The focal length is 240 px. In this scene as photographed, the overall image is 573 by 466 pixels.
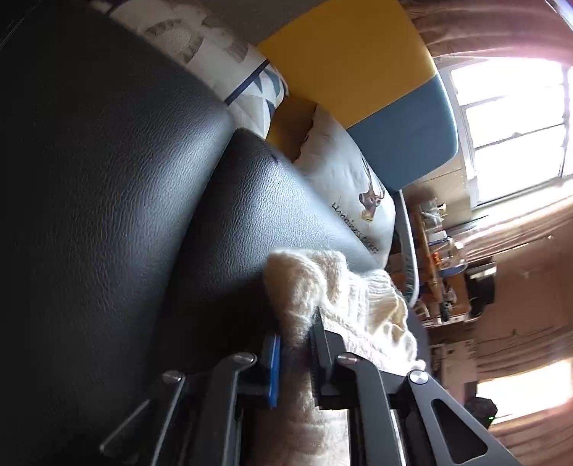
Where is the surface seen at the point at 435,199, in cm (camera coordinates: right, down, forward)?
(88.9, -21.2, 119.1)

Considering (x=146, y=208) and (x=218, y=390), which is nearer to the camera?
(x=218, y=390)

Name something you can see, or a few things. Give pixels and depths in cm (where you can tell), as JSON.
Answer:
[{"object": "bright window", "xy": [522, 127]}, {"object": "sweater", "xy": [343, 295], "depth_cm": 16.9}]

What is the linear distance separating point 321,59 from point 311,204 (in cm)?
55.6

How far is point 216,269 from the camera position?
0.442 feet

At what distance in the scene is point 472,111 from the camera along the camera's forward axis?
0.817m

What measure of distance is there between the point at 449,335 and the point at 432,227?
196.8cm

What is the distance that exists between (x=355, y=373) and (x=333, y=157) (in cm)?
58.5

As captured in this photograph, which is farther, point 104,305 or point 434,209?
point 434,209

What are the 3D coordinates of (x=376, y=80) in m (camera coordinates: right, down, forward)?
(0.268, -0.471, 0.565)

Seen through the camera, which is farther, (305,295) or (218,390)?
(305,295)

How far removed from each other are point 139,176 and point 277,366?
0.395 feet

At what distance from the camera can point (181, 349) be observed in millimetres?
100

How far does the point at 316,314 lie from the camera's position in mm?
115

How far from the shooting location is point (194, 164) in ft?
0.478

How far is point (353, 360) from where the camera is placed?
0.245ft

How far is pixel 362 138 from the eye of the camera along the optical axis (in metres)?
0.717

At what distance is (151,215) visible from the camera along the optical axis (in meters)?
0.112
